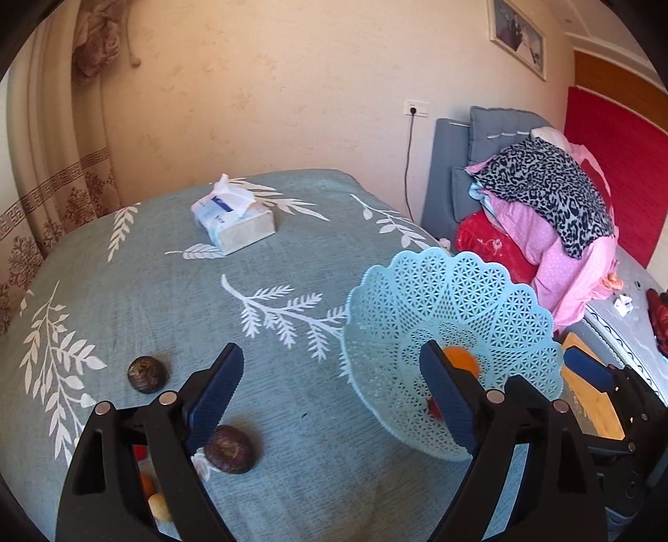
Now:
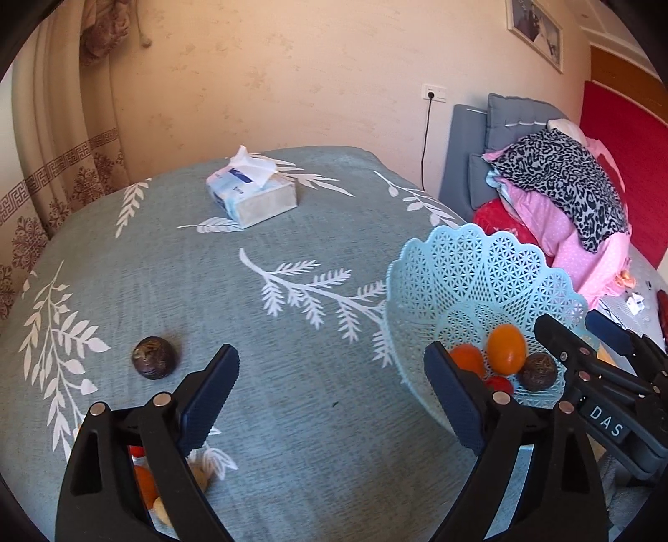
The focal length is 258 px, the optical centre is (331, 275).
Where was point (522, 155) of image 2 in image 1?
[505, 166]
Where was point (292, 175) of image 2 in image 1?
[272, 200]
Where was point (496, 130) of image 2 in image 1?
[478, 142]
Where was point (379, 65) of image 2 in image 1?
[362, 83]
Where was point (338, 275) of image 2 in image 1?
[310, 299]
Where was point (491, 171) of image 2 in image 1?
[474, 184]
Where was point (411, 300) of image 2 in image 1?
[374, 321]
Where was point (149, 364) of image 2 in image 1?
[142, 380]
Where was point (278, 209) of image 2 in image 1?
[257, 235]
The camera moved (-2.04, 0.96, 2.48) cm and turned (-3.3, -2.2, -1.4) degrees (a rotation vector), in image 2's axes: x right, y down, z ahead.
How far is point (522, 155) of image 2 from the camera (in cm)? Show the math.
In image 1: (505, 166)
Lens distortion: too large to triangulate
Depth by eye: about 101.8 cm
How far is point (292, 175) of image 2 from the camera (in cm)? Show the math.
In image 1: (272, 200)
Lens distortion: too large to triangulate
Depth by eye: about 44.4 cm
